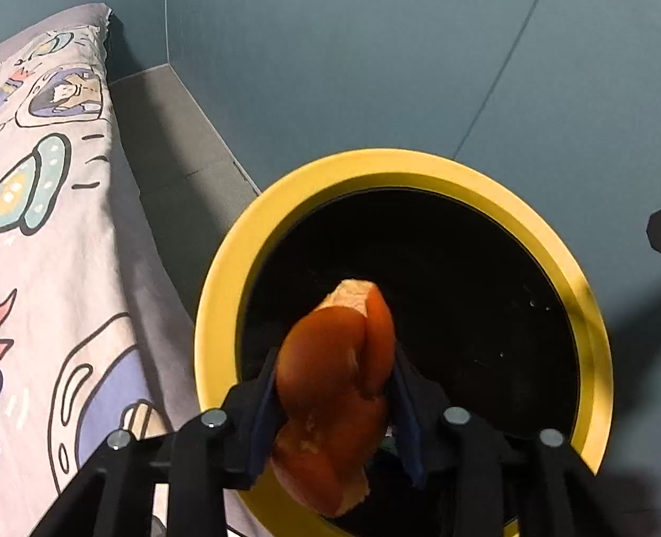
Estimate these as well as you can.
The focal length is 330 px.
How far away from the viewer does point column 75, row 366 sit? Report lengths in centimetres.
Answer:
Around 16.1 centimetres.
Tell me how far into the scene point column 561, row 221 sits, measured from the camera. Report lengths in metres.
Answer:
Roughly 0.254 metres.
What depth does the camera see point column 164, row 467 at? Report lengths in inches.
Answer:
I'd say 2.5 inches.
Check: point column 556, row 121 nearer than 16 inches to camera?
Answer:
Yes
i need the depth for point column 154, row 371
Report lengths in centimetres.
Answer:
Looks like 18.3 centimetres.
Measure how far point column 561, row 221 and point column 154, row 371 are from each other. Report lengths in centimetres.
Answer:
Close to 36.4 centimetres.
